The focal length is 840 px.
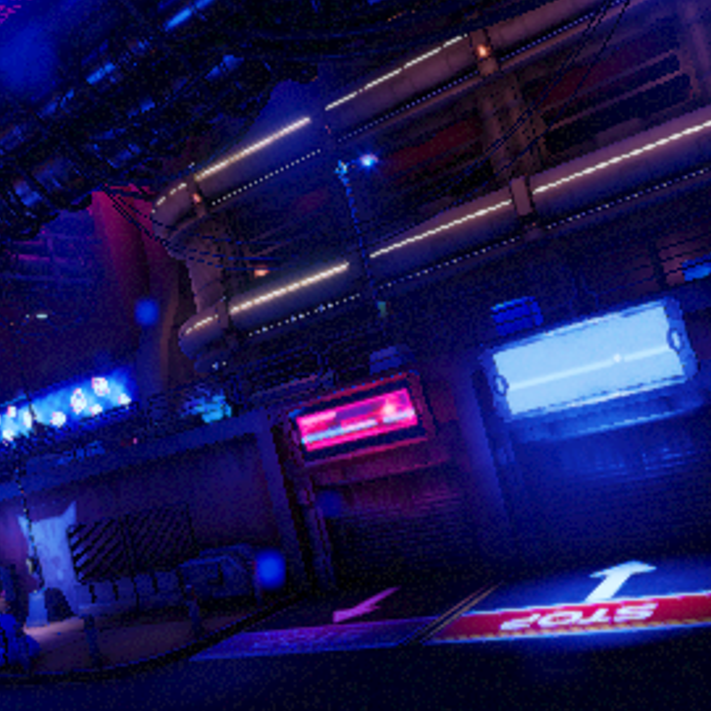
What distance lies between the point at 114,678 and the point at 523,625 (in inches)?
311

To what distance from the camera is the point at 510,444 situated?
746 inches

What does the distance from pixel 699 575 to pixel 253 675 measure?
24.8ft

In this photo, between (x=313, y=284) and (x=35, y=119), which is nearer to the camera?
(x=35, y=119)

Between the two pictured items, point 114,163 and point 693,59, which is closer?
point 114,163

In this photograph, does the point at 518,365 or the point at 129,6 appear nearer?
the point at 129,6

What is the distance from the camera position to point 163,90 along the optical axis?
54.7ft

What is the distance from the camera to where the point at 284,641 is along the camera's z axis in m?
16.0

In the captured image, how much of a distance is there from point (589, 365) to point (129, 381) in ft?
89.8

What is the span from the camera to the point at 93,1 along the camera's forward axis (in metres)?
15.1

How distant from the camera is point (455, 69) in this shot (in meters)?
24.7

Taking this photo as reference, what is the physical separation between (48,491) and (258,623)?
34.3 ft

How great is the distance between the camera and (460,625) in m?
14.6

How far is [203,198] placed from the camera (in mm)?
28462

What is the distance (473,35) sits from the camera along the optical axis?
2410 cm

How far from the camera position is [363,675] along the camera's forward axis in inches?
495

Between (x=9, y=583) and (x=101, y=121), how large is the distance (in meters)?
15.9

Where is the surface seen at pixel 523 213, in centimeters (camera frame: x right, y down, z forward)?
(411, -361, 2358)

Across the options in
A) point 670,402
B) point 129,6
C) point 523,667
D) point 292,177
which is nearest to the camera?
point 523,667

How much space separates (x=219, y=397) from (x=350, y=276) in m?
18.7

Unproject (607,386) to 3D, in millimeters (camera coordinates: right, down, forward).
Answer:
(4695, 694, 17608)

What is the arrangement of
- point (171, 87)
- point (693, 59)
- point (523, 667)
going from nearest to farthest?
point (523, 667) → point (171, 87) → point (693, 59)

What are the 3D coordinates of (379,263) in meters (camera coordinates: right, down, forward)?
(0.46, -2.62, 25.55)
